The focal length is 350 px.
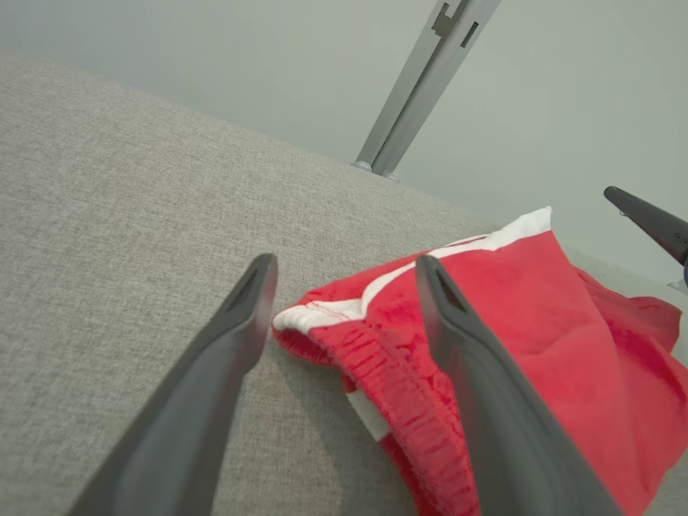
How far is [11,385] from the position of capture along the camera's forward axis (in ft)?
0.317

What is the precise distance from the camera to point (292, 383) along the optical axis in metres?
0.134

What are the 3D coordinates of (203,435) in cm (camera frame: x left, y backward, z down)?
(2.5, -6.1, 3.1)

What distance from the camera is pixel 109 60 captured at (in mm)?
456

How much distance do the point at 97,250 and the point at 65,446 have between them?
7.4 cm

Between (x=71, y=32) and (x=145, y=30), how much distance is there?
0.099 metres

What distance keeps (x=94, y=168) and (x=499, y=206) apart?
27.42 inches

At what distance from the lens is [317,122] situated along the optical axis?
0.552m

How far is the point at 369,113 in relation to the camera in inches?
21.66

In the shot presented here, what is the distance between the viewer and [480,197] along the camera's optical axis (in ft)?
2.253

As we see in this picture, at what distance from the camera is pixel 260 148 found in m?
0.257

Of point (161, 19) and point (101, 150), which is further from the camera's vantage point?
point (161, 19)

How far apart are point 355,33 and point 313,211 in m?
0.377

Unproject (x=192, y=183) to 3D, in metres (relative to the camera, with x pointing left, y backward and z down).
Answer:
(0.083, -0.189, -0.041)

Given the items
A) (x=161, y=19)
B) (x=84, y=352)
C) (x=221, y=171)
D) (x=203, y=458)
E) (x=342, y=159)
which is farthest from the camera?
(x=342, y=159)

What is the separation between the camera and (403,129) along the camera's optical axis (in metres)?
0.576

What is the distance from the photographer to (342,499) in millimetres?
115

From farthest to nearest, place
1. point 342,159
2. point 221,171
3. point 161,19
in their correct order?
point 342,159
point 161,19
point 221,171

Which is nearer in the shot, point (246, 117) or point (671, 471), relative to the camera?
point (671, 471)

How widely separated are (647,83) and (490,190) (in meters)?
0.292

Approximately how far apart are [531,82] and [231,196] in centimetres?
55.1

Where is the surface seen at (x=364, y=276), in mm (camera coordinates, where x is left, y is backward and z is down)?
(-10, -171, 9)
